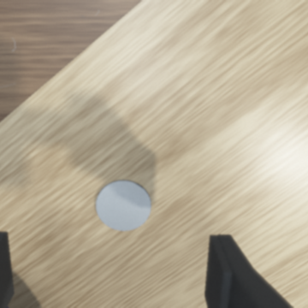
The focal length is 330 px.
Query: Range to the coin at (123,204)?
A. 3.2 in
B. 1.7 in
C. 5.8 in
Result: C. 5.8 in
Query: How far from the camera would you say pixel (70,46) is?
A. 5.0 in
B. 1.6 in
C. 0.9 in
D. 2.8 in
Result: A. 5.0 in
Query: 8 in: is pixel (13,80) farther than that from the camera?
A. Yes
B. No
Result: B. No
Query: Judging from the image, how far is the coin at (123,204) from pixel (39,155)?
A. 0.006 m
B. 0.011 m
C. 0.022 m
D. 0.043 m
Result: D. 0.043 m
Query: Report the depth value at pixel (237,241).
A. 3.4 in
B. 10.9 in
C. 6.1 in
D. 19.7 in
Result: C. 6.1 in
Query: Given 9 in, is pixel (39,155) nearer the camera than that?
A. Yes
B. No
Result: A. Yes
